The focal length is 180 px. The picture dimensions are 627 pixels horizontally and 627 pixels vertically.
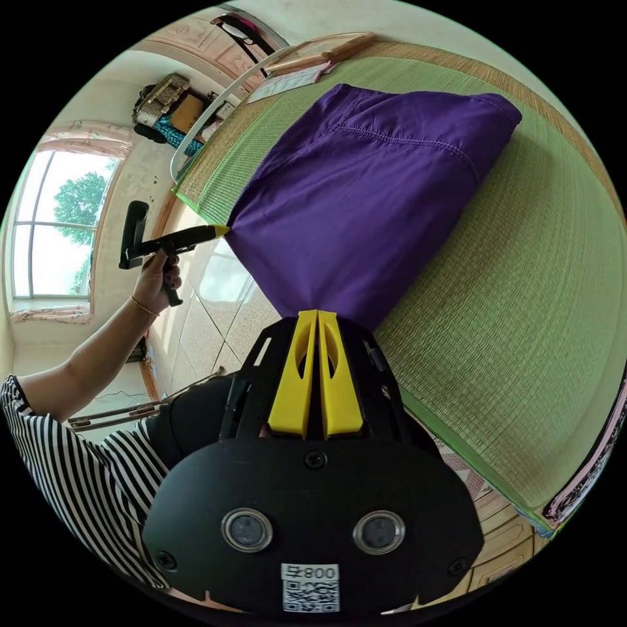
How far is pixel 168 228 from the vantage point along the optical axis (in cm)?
188.7

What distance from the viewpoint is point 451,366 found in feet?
0.53

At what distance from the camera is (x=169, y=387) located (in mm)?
1728

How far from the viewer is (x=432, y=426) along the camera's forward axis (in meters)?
0.16

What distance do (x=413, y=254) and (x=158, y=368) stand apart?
2.98m

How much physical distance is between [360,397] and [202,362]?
5.212 feet

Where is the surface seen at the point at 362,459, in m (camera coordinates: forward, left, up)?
(0.044, -0.014, -0.042)

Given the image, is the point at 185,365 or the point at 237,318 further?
the point at 185,365

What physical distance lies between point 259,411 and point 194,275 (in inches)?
67.73

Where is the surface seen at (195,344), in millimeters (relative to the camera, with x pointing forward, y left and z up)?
(1341, 1019, -219)

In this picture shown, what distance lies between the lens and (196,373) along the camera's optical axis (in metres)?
1.36

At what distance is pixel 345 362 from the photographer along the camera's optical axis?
3.32 inches

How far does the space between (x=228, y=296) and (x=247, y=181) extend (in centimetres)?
94.6

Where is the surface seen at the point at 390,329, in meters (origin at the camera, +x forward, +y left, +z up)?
(0.185, -0.080, -0.012)

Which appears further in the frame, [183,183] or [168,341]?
[168,341]

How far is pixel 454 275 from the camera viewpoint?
0.16 meters

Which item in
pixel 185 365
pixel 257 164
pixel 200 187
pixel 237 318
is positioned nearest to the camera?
pixel 257 164

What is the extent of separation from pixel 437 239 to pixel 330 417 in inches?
7.38

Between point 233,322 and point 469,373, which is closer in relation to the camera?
point 469,373

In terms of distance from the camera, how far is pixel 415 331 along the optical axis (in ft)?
0.57

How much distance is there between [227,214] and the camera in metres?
0.32

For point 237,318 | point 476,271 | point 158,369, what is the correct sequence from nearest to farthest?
point 476,271
point 237,318
point 158,369

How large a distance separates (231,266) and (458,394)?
4.258 feet
